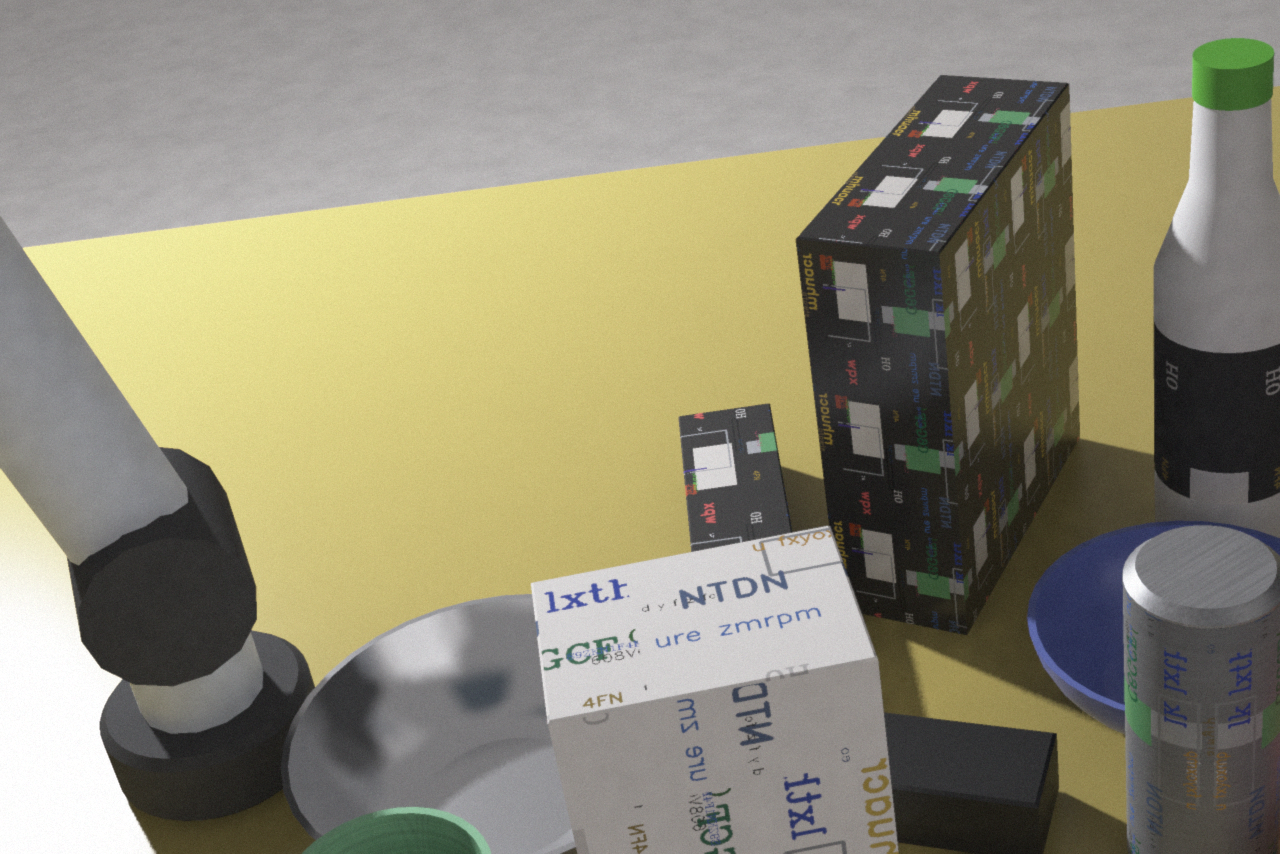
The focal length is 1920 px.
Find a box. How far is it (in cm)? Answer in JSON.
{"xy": [945, 344], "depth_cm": 75.1}
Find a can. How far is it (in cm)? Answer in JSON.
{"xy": [1202, 693], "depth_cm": 63.1}
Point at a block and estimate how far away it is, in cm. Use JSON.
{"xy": [971, 785], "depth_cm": 71.1}
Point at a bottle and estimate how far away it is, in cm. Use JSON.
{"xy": [1222, 305], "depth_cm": 76.4}
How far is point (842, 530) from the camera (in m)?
0.830
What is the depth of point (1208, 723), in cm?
63.7
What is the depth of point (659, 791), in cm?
58.6
